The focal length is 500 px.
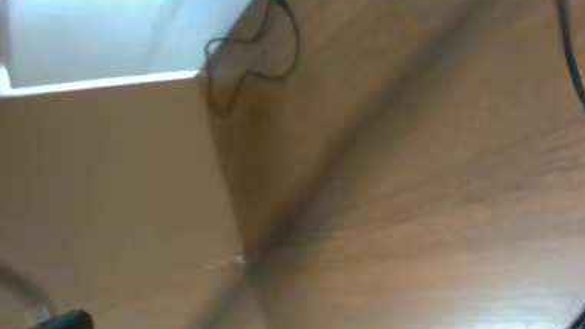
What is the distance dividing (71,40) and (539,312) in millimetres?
783

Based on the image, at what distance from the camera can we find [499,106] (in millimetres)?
472

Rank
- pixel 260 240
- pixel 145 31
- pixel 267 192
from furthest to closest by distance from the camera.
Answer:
pixel 260 240, pixel 267 192, pixel 145 31

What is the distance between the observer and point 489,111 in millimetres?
484

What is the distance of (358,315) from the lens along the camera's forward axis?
756 millimetres

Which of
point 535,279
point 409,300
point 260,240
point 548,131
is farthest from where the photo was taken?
point 260,240

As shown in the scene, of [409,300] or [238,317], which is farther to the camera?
[238,317]

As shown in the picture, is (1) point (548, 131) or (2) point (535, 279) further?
(2) point (535, 279)

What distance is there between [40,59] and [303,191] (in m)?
0.492

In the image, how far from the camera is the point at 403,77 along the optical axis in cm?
57.9

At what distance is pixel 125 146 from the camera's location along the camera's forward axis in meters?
1.028

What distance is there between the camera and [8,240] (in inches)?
35.73

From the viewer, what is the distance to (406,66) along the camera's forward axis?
1.874ft

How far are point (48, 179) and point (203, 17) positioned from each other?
0.412 metres

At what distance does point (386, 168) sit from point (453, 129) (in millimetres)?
129

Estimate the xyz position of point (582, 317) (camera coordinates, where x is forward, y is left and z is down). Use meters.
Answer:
(0.436, -0.268, 0.141)

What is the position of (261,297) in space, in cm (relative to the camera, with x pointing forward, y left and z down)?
(105.4, 6.1, 27.6)

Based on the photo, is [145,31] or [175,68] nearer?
[145,31]

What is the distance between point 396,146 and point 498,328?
238 mm

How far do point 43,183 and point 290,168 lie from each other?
0.461m

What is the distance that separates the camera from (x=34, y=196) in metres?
0.940

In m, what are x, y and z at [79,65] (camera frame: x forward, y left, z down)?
(0.937, 0.383, -0.180)

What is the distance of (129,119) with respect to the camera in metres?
1.043
